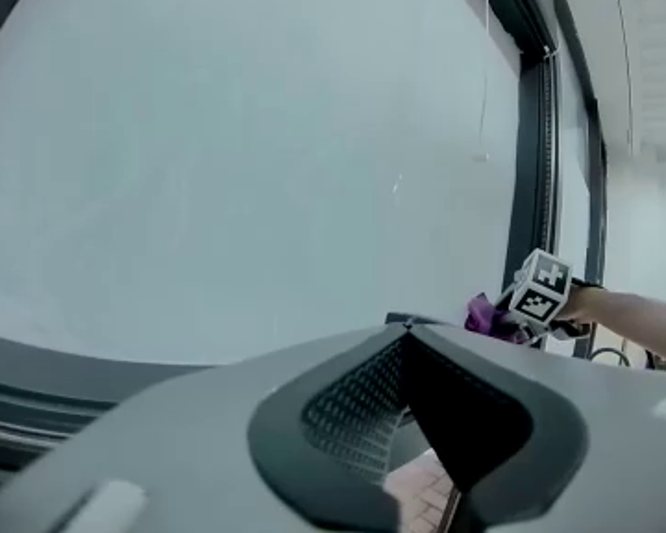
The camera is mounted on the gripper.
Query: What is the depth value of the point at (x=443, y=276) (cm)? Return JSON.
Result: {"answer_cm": 43}
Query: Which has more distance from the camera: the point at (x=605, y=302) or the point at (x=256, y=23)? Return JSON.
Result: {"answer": "point at (x=605, y=302)"}
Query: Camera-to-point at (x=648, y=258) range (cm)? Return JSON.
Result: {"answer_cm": 183}
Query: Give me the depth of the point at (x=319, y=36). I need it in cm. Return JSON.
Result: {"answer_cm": 22}
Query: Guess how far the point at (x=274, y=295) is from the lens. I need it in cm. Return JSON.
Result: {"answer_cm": 27}
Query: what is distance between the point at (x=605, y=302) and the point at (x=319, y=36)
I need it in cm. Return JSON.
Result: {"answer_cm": 52}
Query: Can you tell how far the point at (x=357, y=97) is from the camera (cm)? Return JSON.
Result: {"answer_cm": 27}
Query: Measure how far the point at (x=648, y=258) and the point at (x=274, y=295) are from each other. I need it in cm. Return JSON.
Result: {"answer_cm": 367}
